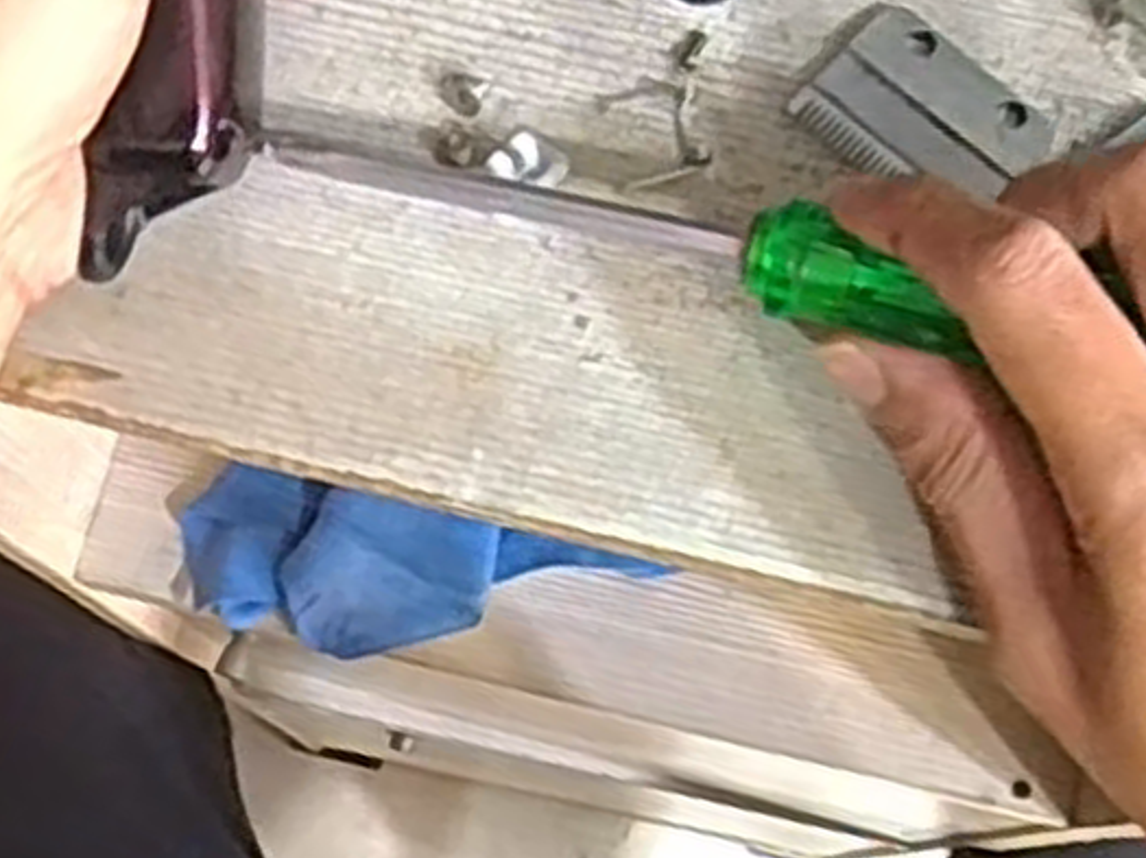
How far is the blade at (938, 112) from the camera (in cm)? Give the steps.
Edge pixels: (828, 48), (1008, 187)
Physical span ~ 4.7 cm
Apparent span = sqrt((1008 - 828)**2 + (187 - 48)**2) = 227 px
Focal length ~ 1580 px
Depth = focal length * physical span / apparent span = 1580 * 4.7 / 227 = 32.7 cm
